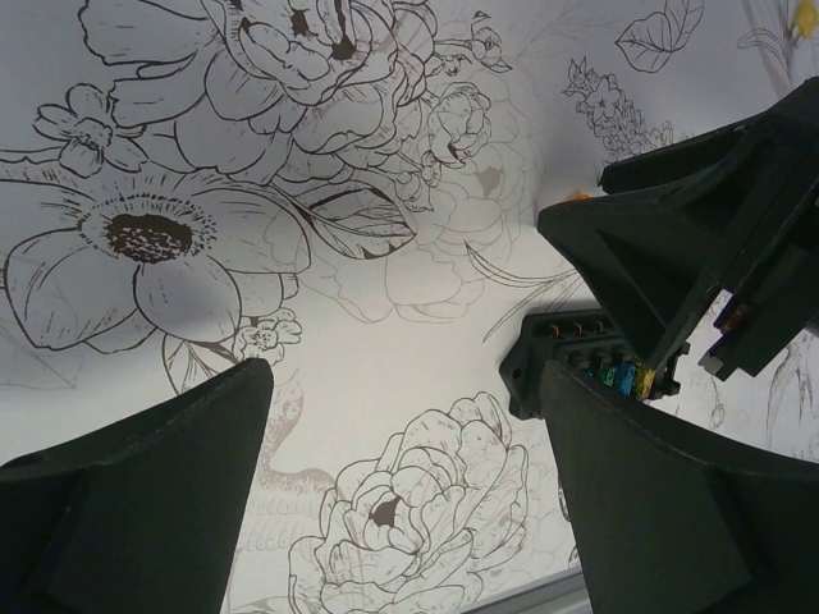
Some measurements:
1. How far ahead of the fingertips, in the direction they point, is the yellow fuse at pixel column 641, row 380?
1.9 in.
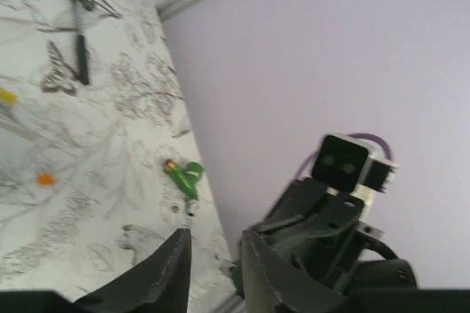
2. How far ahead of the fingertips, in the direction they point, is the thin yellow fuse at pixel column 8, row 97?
9.8 in.
